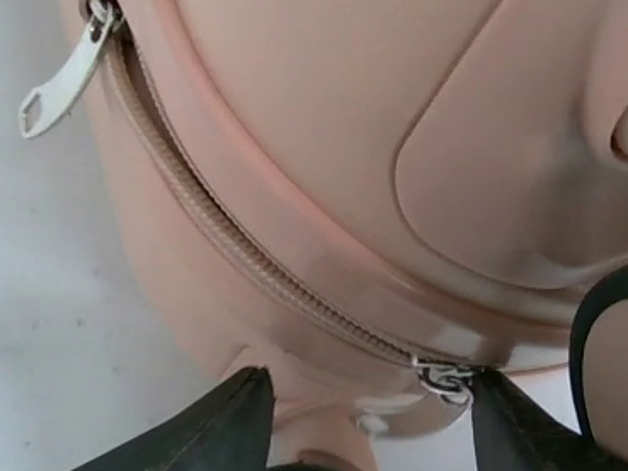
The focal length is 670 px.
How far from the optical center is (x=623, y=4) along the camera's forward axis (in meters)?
0.07

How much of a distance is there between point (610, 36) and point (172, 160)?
0.249ft

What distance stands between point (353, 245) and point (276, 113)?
24 mm

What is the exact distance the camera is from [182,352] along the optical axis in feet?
0.78

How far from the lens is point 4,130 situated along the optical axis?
0.848ft

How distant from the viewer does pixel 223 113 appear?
0.11 m

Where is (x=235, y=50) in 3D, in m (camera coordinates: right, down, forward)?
(-0.011, -0.026, 0.101)

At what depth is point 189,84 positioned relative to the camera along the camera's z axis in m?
0.11

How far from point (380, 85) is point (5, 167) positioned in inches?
7.77

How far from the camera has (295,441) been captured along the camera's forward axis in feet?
0.62

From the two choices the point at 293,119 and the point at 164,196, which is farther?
the point at 164,196

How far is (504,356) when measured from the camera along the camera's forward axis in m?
0.13

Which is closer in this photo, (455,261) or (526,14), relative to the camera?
(526,14)

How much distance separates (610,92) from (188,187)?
0.07 meters

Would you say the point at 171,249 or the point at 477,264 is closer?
the point at 477,264

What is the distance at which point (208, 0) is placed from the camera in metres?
0.10

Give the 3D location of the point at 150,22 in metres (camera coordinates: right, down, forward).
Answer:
(-0.024, -0.032, 0.108)

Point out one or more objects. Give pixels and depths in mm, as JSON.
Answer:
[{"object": "zipper slider", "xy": [445, 381], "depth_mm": 139}]
